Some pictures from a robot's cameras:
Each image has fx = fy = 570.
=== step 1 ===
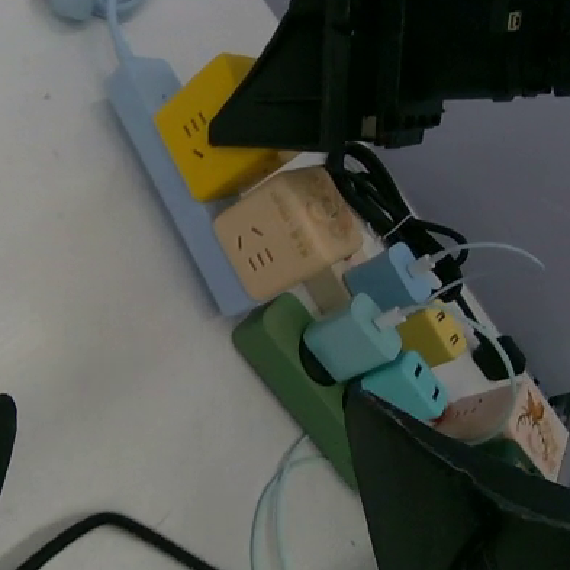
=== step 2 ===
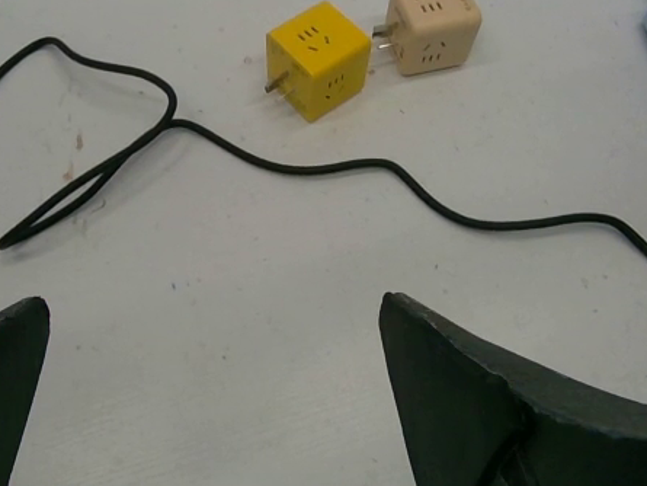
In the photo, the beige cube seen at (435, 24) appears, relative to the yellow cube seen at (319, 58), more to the right.
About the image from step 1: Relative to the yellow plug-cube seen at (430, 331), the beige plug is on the left in the image.
